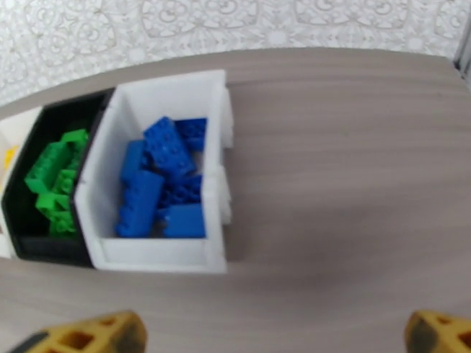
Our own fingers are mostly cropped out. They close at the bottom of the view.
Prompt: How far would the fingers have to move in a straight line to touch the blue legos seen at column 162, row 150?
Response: ~23.3 cm

